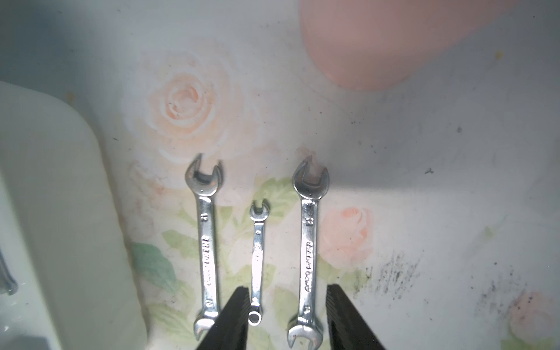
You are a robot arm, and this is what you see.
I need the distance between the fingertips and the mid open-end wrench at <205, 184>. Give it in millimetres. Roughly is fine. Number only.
91
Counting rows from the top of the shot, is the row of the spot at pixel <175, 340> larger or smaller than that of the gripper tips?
Larger
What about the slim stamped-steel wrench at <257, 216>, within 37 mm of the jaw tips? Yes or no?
No
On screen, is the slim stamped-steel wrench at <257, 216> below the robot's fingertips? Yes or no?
No
